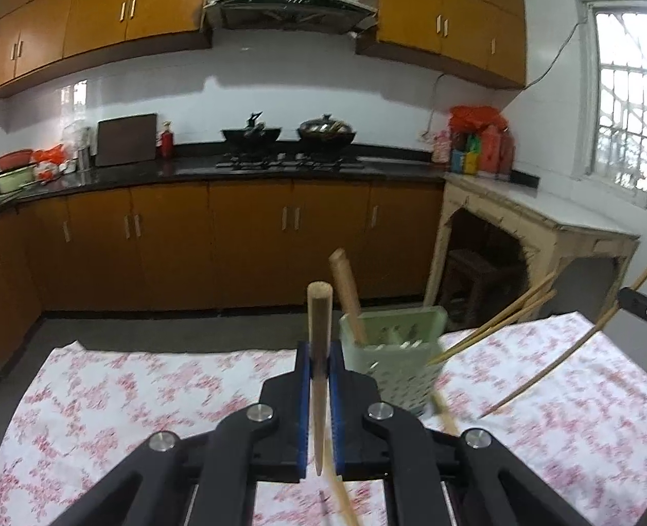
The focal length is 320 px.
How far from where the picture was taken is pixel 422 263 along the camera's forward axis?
5.677 feet

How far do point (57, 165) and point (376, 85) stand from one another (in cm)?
211.8

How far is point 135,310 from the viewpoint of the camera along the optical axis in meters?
1.48

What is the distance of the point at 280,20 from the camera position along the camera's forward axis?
135.2cm

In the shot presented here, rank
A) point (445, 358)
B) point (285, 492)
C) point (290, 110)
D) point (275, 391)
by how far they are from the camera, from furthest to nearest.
point (290, 110) → point (445, 358) → point (285, 492) → point (275, 391)

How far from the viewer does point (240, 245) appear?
1.46 meters

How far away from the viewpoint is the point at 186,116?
1623 millimetres

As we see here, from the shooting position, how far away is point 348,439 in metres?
0.07

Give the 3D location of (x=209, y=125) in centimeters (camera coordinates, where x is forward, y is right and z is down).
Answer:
(167.8, -67.8, -82.8)

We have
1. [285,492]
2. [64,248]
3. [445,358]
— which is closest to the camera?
[285,492]

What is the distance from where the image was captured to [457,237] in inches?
64.58

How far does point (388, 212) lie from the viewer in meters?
1.55

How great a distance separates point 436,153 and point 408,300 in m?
1.02

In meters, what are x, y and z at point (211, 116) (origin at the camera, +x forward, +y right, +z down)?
(1.663, -0.662, -0.879)

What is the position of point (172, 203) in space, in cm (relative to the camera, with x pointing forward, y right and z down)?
(129.6, -67.8, -27.5)

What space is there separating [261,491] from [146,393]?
220 mm

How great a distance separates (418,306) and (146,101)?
2070mm

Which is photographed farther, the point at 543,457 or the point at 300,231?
the point at 300,231

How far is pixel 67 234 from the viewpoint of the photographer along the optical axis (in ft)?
3.93

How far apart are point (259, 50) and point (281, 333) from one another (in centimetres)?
163.1

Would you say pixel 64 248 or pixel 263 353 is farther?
pixel 64 248

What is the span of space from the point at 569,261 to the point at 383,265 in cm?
97.9

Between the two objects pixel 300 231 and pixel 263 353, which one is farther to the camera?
pixel 300 231
